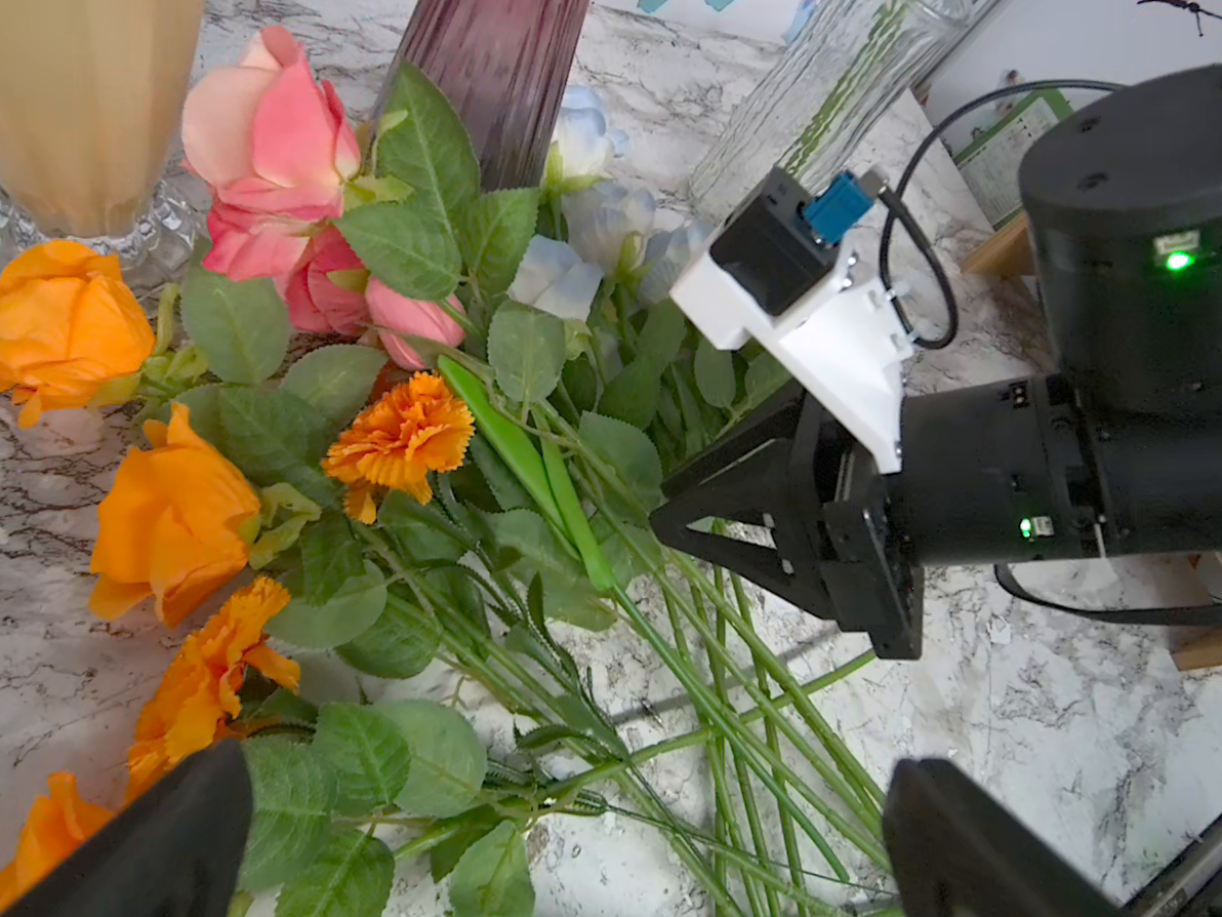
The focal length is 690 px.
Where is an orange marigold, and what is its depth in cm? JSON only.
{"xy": [408, 438], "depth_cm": 26.4}
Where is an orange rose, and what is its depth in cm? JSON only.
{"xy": [59, 330], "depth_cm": 25.4}
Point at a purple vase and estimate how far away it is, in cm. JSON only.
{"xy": [477, 32], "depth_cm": 29.0}
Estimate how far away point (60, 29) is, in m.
0.199
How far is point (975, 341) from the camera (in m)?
0.615
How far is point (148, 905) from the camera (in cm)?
7.7
